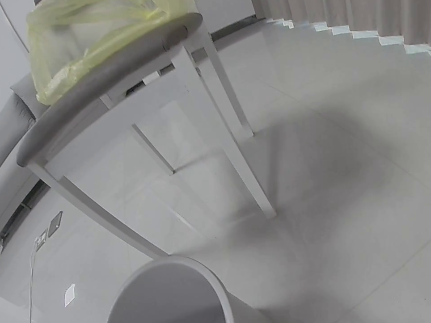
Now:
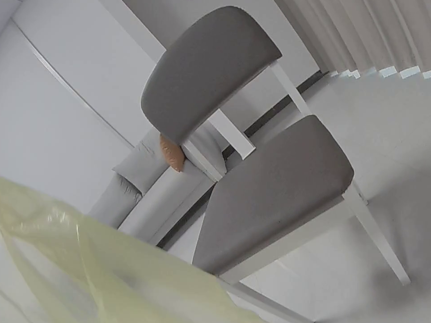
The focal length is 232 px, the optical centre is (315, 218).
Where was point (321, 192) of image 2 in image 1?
[143, 49]
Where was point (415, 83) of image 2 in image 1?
[342, 41]
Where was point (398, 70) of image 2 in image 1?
[330, 26]
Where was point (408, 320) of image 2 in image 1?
[266, 257]
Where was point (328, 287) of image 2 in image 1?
[191, 218]
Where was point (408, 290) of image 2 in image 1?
[273, 224]
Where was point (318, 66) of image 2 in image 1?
[254, 10]
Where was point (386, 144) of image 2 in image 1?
[292, 85]
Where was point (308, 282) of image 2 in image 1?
[172, 212]
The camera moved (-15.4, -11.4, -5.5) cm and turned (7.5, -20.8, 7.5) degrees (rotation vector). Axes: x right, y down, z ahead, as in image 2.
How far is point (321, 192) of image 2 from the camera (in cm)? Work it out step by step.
In image 1: (143, 49)
Lens distortion: too large to triangulate
Depth by eye: about 35.4 cm
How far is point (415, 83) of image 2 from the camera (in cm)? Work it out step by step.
In image 1: (342, 41)
Lens distortion: too large to triangulate
Depth by eye: about 126.9 cm
